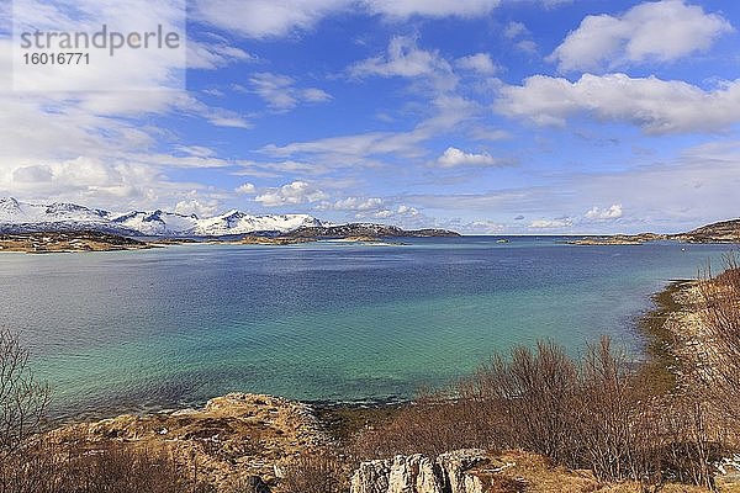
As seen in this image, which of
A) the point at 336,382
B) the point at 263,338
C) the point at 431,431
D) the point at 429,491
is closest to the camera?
the point at 429,491

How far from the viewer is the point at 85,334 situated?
47.6m

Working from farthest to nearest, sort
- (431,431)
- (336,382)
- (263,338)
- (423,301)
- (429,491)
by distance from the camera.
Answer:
(423,301) → (263,338) → (336,382) → (431,431) → (429,491)

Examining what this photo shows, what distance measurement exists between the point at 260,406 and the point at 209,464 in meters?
7.80

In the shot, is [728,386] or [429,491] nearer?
[429,491]

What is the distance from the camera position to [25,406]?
28.5 metres

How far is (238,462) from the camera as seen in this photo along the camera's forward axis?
21547mm

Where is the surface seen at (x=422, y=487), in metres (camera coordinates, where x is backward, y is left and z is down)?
(-13.01, -1.33, 6.11)

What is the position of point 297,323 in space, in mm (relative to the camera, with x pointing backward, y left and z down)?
(-52656, 7400, 7906)

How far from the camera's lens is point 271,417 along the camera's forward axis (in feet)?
89.4

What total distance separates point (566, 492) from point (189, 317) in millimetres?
50539

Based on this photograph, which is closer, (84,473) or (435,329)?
(84,473)

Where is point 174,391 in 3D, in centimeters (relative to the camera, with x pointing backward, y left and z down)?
(-3288, 1252, 928)

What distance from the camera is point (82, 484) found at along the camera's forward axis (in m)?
14.6

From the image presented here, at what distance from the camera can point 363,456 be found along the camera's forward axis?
2056 cm

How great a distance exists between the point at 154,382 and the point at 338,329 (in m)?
19.0

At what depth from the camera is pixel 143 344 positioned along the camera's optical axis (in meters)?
44.2

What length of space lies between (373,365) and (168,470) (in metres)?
20.8

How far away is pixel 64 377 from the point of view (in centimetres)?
3462

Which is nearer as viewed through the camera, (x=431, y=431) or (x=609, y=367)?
(x=609, y=367)

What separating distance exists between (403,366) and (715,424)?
2164 cm

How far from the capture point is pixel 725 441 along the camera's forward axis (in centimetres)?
1628

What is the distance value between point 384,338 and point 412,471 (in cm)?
3220
